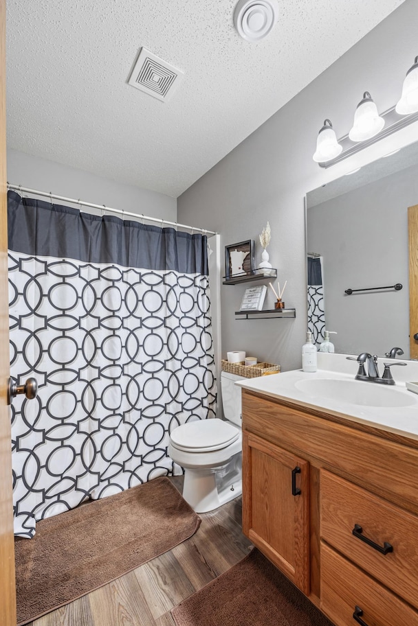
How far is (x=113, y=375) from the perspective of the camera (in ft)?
5.74

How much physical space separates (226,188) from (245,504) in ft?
6.86

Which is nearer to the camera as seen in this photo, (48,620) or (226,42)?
(48,620)

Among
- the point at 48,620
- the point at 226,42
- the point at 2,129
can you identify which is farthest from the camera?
the point at 226,42

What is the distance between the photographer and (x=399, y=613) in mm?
666

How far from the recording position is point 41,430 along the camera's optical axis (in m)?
1.52

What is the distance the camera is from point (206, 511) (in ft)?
4.95

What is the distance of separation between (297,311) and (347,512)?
101cm

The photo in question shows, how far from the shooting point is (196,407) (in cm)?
207

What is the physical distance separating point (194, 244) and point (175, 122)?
80 centimetres

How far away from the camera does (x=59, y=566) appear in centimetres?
119

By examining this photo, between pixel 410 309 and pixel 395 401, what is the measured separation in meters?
0.40

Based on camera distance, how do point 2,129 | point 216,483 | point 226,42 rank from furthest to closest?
point 216,483 > point 226,42 > point 2,129

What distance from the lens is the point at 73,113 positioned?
172 cm

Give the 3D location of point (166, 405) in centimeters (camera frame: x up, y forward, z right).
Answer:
(-68, 195, -31)

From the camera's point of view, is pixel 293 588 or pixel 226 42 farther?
pixel 226 42

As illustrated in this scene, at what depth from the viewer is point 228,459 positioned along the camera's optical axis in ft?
4.91

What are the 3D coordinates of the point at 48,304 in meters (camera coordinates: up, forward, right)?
(0.05, 1.57, -0.93)

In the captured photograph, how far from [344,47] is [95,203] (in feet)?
6.61

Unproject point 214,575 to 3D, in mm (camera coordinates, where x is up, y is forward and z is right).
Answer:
(-1141, 1135, 23)

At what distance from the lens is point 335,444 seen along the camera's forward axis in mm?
824

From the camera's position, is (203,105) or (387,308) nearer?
(387,308)

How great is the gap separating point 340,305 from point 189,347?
1126 mm
